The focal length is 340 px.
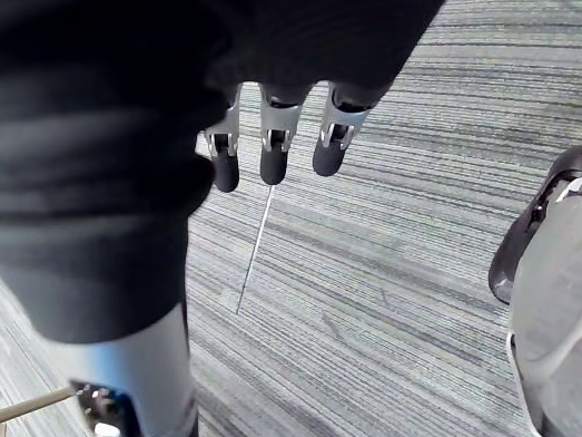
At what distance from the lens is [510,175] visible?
44.2 cm

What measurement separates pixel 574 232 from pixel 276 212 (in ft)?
1.528

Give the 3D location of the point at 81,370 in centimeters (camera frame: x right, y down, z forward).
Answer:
(-3.8, 2.8, 5.9)

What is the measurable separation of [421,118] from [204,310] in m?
0.574

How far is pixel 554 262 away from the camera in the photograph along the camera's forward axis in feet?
0.690

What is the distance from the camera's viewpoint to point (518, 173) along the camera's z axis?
0.438m

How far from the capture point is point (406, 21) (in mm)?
68

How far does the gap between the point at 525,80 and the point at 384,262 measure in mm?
292

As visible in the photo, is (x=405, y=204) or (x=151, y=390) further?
(x=405, y=204)

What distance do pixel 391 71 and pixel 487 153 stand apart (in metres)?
0.436

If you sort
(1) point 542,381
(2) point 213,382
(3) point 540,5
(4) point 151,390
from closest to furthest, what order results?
(4) point 151,390, (1) point 542,381, (3) point 540,5, (2) point 213,382

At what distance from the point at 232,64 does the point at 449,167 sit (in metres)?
0.473

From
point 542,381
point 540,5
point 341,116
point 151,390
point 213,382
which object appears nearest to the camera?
point 151,390

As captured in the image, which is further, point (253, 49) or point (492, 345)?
point (492, 345)

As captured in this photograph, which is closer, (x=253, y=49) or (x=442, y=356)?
(x=253, y=49)

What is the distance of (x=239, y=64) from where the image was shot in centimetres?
6.7

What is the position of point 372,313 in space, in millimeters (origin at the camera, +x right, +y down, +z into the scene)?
(125, 149, 533)

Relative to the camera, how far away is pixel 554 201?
389 mm

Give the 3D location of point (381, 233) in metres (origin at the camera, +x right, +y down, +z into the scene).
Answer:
(0.137, 0.024, 0.526)

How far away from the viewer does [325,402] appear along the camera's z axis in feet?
1.886

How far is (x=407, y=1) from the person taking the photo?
0.063 meters

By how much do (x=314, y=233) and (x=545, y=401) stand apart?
0.432 m

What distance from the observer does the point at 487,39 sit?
453mm
